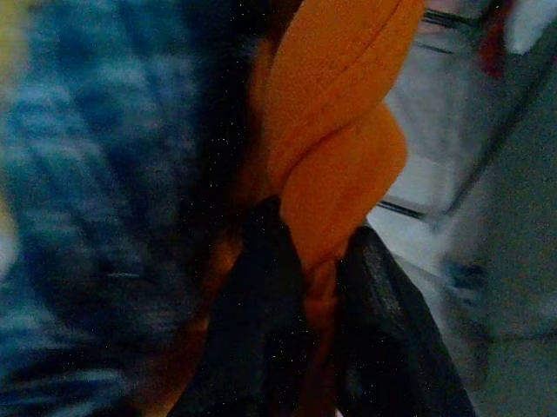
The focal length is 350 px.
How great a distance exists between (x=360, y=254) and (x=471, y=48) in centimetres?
108.4

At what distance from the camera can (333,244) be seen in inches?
2.59

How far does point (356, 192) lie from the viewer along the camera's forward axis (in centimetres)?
6.6

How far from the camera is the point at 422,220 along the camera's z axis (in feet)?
2.563

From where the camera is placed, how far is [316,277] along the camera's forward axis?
66 millimetres

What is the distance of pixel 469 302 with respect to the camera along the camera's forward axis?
0.673 meters

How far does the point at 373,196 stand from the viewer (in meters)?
0.067

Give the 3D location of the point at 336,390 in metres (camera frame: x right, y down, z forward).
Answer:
(0.011, 0.036, 0.068)

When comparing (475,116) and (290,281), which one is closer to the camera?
(290,281)

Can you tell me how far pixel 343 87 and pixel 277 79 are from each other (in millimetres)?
14

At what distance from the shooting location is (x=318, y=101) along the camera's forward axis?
0.063m

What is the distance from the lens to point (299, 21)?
0.064 m

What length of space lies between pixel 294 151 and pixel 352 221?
17 mm

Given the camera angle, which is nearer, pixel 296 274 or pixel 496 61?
pixel 296 274

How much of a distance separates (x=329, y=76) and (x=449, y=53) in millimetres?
1083

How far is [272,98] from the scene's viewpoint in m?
0.069

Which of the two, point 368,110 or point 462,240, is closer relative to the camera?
point 368,110

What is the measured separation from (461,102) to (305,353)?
98.8 cm

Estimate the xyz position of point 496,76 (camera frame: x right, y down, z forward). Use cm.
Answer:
(51.5, -30.1, 83.0)

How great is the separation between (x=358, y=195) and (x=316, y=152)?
0.44 inches

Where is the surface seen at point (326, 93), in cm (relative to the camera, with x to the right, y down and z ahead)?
(0.9, -2.0, 6.2)
